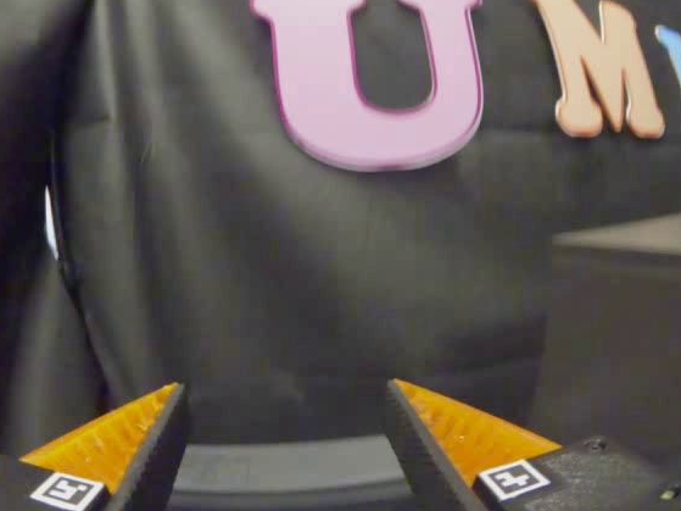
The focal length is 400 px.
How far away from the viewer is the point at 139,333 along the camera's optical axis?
1.272 ft

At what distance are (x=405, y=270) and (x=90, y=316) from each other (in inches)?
13.95

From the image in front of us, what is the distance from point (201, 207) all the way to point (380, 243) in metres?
0.191

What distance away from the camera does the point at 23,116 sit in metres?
0.284

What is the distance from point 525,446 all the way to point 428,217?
1.134 ft

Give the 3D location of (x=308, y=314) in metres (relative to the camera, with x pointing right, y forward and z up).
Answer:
(-0.032, 0.411, -0.070)

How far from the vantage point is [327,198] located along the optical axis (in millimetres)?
405

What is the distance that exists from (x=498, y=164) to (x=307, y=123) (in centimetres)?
21.9

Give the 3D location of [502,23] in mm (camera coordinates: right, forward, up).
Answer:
(218, 391, 323)

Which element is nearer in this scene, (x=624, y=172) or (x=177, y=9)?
(x=177, y=9)

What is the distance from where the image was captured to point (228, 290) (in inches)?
15.75

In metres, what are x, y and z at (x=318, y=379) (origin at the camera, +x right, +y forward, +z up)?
(-0.021, 0.415, -0.155)

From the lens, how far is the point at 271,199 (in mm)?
400

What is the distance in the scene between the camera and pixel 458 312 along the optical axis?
428 mm

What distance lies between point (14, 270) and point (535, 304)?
1.880 ft

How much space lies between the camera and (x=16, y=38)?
0.768 feet

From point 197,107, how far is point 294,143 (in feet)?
0.375

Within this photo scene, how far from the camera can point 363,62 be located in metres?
0.386

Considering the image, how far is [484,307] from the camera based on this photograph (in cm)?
43.0
